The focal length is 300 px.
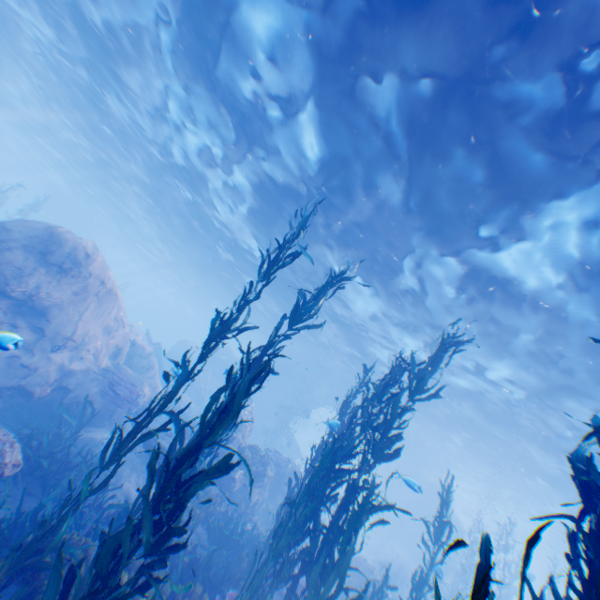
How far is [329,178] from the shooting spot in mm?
11953

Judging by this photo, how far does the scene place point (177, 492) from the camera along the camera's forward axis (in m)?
3.63

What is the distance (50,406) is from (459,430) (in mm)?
26723

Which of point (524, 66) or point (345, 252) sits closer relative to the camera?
point (524, 66)

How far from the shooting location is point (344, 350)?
25844 mm

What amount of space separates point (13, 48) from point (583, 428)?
39.6 m

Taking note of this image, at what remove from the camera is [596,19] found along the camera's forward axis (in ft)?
17.6

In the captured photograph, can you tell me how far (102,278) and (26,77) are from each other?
20315mm

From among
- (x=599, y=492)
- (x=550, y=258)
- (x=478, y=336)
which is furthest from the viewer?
(x=478, y=336)

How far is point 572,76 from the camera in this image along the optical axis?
6.06 meters

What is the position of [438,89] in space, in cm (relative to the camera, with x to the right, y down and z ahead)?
(349, -531, 756)

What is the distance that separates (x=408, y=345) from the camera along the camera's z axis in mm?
18578

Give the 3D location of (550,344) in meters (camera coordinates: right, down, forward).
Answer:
(9.84, 1.75, 11.77)

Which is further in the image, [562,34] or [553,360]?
[553,360]

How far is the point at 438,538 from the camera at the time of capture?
27.4 feet

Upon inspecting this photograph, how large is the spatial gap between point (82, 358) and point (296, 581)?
11283 millimetres

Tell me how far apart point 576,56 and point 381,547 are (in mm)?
33660

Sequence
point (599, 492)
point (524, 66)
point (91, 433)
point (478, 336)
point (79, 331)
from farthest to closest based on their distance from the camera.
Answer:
point (478, 336), point (79, 331), point (91, 433), point (524, 66), point (599, 492)

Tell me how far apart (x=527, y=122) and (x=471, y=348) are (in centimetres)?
1084

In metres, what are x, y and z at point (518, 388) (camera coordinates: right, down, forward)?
(11.12, 4.50, 15.23)

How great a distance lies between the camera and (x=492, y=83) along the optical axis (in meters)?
6.87

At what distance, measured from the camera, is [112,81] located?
15.6 meters
